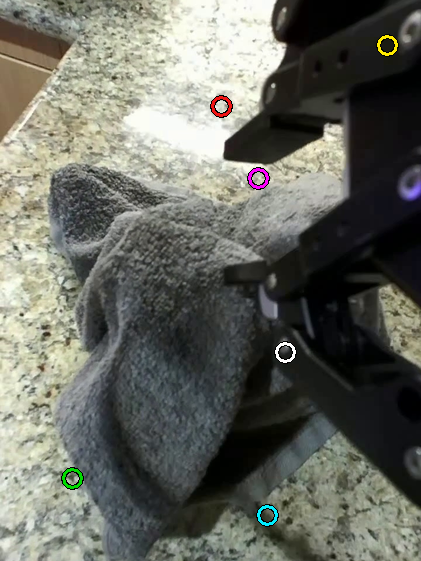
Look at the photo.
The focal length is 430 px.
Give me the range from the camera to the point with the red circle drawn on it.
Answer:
500 millimeters
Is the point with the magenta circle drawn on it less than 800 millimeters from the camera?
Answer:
yes
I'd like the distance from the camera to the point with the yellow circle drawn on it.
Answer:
75 millimeters
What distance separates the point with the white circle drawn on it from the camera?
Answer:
117 millimeters
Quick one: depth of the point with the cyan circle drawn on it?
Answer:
319 millimeters
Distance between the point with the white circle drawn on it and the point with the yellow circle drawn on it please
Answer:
75 millimeters
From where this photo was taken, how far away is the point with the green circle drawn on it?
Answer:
314 millimeters
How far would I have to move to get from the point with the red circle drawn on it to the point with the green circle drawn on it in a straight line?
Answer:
411 millimeters
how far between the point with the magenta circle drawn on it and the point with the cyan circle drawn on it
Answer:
318 millimeters
